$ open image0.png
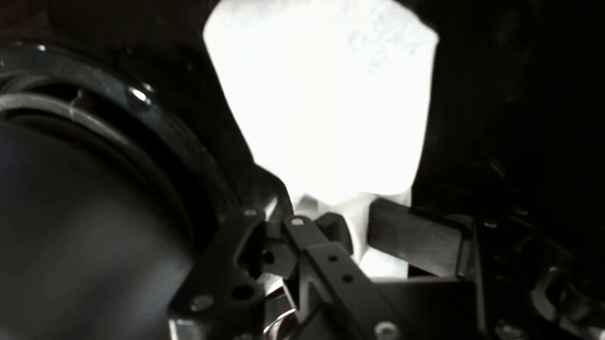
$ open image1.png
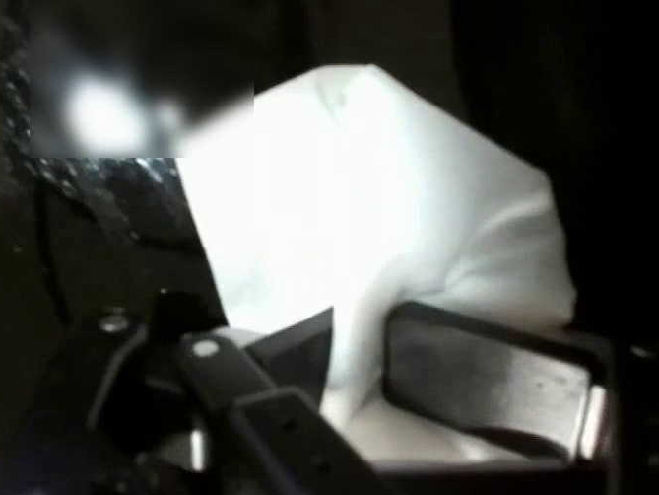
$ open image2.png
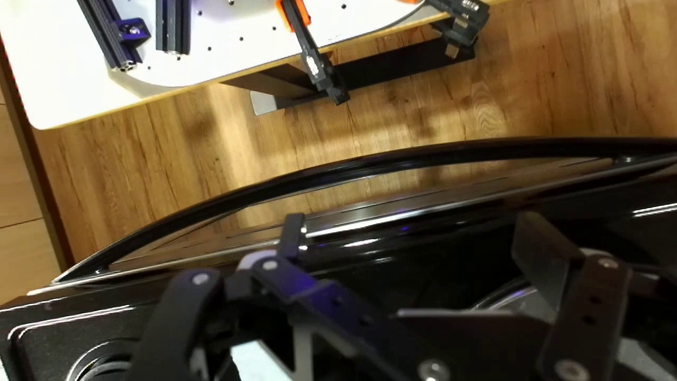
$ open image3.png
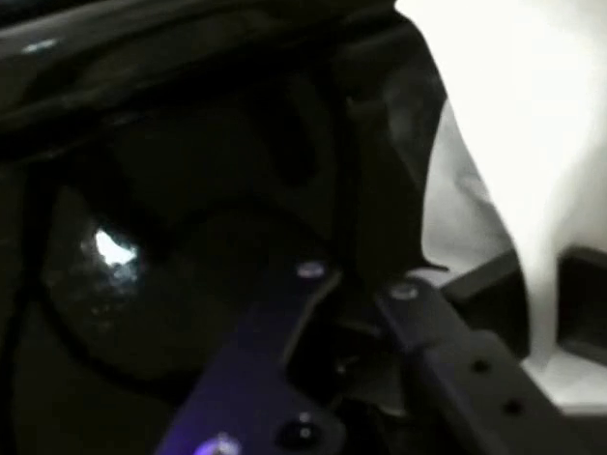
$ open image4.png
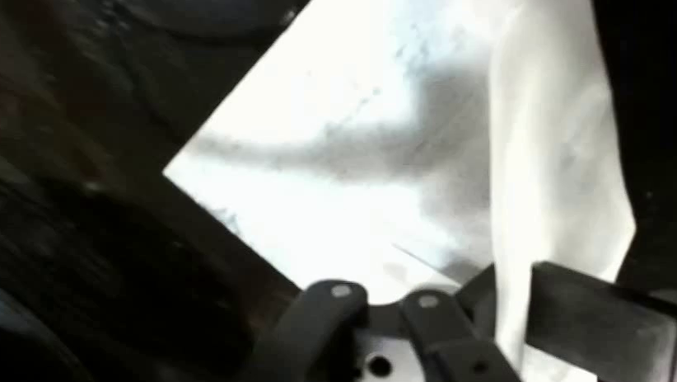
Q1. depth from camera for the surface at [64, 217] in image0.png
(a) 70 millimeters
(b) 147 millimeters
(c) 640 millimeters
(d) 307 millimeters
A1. b

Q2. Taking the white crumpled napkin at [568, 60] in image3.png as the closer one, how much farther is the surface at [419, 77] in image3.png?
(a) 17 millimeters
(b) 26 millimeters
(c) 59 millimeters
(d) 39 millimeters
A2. d

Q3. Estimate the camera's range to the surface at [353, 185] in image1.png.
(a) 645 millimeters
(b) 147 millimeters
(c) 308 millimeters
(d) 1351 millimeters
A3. b

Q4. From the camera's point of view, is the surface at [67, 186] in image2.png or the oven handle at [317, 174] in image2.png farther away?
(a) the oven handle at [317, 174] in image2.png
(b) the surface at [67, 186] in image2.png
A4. b

